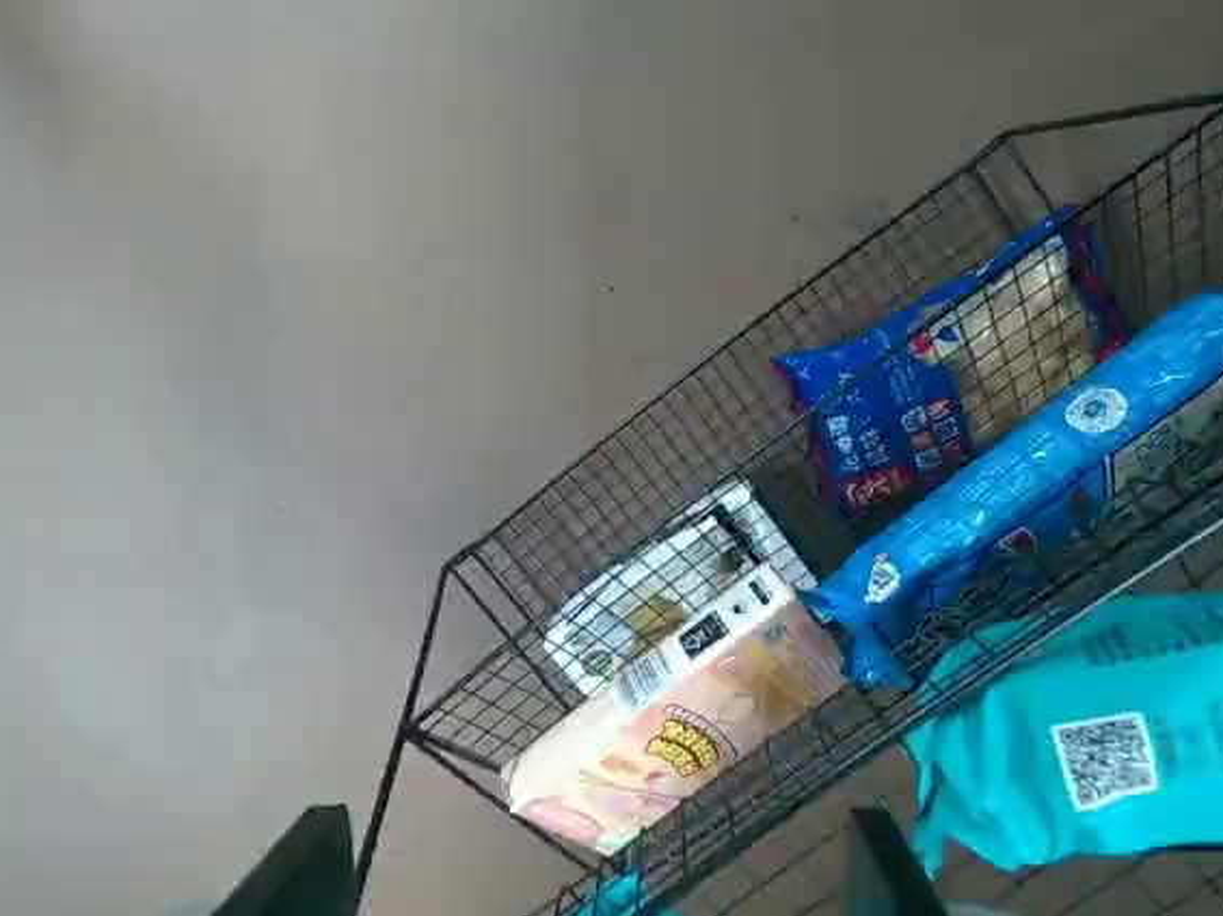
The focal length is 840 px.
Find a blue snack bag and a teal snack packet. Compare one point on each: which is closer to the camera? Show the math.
Blue snack bag: pixel (904, 573), depth ≈ 34.0 cm
Teal snack packet: pixel (1174, 722), depth ≈ 14.4 cm
Comparison: 14.4 < 34.0
Closer: teal snack packet
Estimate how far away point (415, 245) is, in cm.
52.9
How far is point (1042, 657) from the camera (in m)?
0.158
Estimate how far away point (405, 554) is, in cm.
56.3
